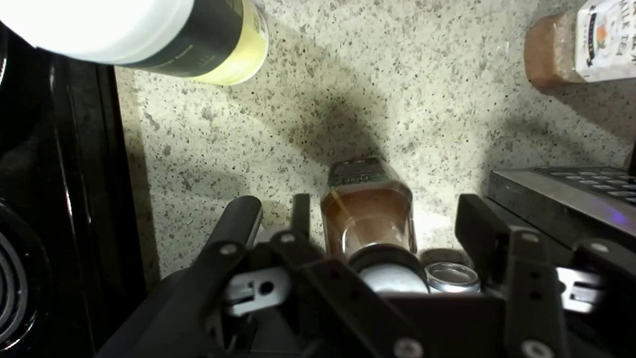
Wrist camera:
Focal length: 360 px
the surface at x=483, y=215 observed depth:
14.3 cm
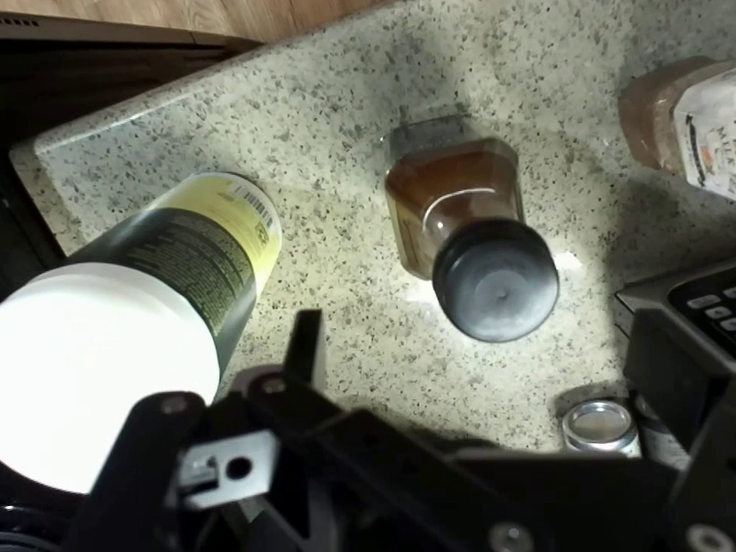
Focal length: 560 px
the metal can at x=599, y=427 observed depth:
42.1 cm
